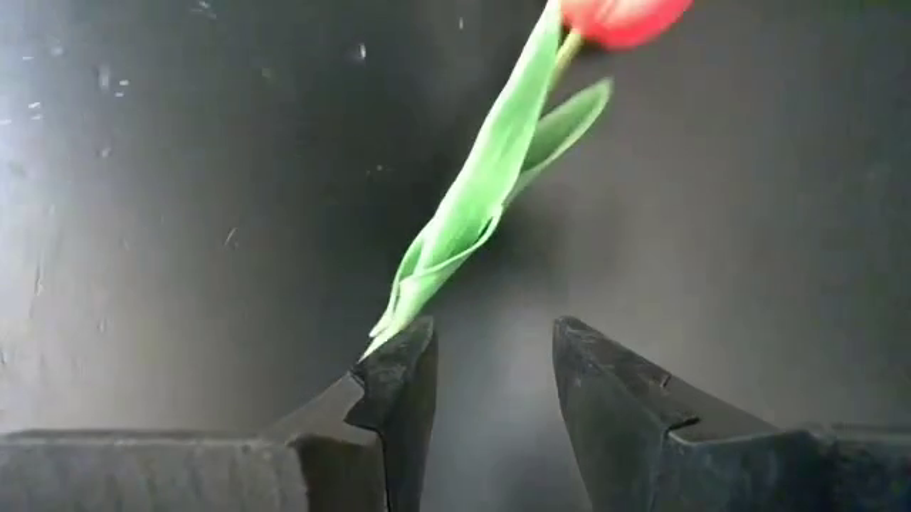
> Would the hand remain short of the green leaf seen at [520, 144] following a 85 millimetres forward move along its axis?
no
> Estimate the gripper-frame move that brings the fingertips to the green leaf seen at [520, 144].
right 7 millimetres, up 42 millimetres, forward 36 millimetres
